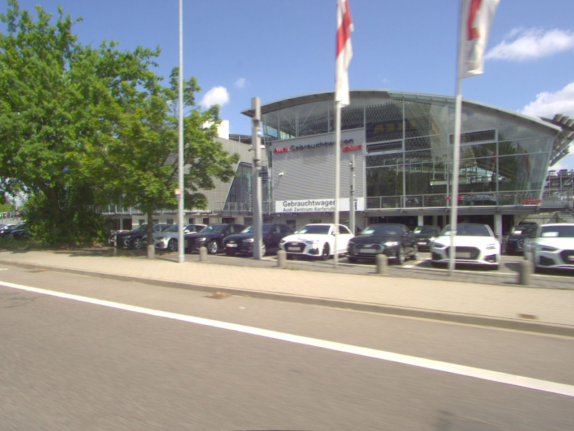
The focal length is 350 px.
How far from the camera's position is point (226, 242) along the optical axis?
48.0ft

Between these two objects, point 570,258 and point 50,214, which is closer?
point 570,258

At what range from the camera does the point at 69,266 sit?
1127 cm

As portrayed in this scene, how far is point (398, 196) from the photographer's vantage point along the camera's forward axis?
99.1 feet

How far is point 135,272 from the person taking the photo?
32.7ft

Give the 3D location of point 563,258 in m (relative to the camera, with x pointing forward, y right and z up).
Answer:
(9.28, 7.03, -1.05)

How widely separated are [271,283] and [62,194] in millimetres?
17680

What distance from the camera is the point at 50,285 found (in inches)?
335

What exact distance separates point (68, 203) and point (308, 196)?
18.4 metres

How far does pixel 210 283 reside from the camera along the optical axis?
27.3ft

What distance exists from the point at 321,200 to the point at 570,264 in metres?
20.6

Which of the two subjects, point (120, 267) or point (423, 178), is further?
point (423, 178)

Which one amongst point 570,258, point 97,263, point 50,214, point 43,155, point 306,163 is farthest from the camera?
point 306,163

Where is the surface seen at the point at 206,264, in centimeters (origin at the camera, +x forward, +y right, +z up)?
(1101, -255, -149)

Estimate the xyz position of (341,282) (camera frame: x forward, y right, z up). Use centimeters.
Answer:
(801, 123, -146)

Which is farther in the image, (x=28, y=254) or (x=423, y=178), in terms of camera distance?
(x=423, y=178)

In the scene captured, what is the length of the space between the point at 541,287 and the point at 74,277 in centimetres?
1146

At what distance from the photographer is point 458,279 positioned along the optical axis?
27.2 feet

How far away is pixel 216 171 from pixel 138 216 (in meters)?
32.4

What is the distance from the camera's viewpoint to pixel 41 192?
21.1 m

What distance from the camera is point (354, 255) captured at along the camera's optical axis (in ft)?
38.8

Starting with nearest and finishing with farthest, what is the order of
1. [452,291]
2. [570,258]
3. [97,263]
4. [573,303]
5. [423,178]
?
1. [573,303]
2. [452,291]
3. [570,258]
4. [97,263]
5. [423,178]

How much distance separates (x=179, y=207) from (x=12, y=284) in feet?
16.1
